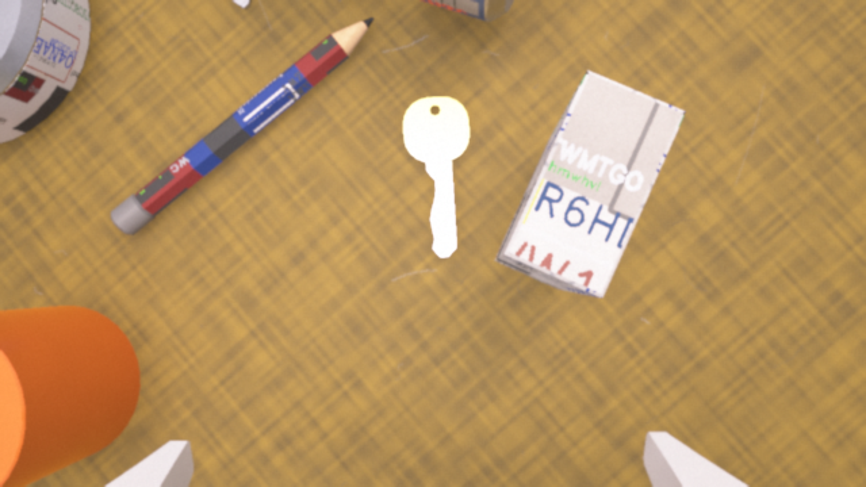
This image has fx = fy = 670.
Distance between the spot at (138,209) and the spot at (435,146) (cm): 10.3 centimetres
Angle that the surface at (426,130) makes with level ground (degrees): 0°
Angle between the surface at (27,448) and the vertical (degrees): 1°
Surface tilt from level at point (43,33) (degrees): 88°
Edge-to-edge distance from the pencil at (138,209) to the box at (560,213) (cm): 7.3 centimetres
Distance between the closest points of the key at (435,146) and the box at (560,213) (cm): 1.4 centimetres
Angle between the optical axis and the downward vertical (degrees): 4°
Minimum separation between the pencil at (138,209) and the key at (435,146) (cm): 2.7 centimetres
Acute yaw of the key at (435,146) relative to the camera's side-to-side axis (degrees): 86°
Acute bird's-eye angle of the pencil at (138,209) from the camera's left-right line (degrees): 39°
